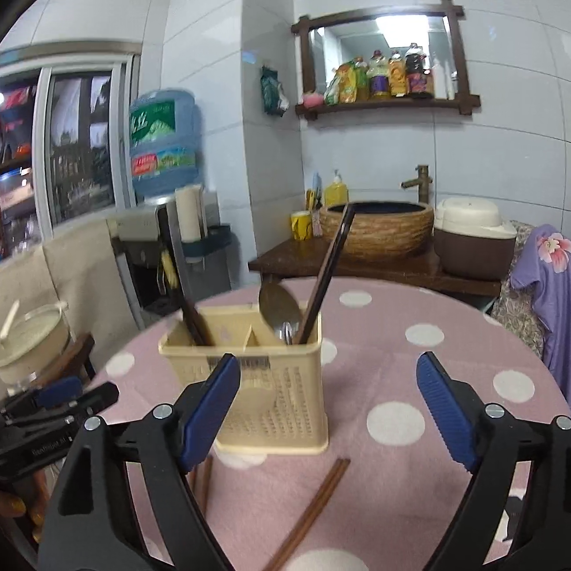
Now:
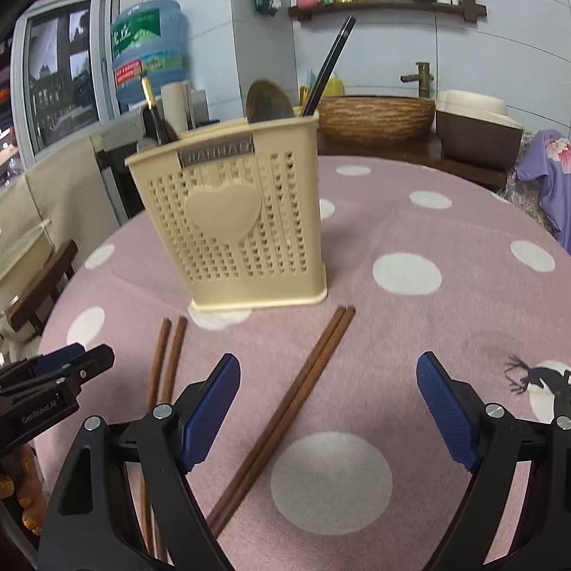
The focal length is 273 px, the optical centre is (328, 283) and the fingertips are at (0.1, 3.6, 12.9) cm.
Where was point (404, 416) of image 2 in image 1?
[383, 539]
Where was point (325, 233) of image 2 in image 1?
[328, 383]
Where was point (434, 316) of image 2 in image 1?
[414, 462]
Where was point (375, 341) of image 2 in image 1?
[365, 485]
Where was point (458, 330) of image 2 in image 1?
[433, 472]
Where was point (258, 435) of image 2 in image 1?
[276, 548]
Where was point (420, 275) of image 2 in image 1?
[407, 424]
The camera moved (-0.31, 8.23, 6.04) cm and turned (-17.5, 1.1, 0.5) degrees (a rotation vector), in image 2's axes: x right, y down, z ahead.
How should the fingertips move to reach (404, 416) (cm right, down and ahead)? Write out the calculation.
Match in image 1: (383, 539)
Lens distortion: too large to triangulate
Estimated depth: about 15.7 cm
Right of the camera: about 4.9 cm
Down from the camera: about 8.6 cm
Offset = (right, down, depth) - fingertips = (4.9, 8.6, 15.7) - (0.1, 3.6, 12.9) = (4.8, 5.0, 2.8) cm
Would closing now pinch that exact spot? no
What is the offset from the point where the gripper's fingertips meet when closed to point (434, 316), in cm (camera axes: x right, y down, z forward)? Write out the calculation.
Match in image 1: (414, 462)
Lens distortion: too large to triangulate
Estimated depth: about 22.1 cm
Right of the camera: about 9.1 cm
Down from the camera: about 2.8 cm
Offset = (right, down, depth) - fingertips = (9.1, 2.8, 22.1) - (0.1, 3.6, 12.9) = (9.0, -0.8, 9.2) cm
Would closing now pinch that exact spot? no
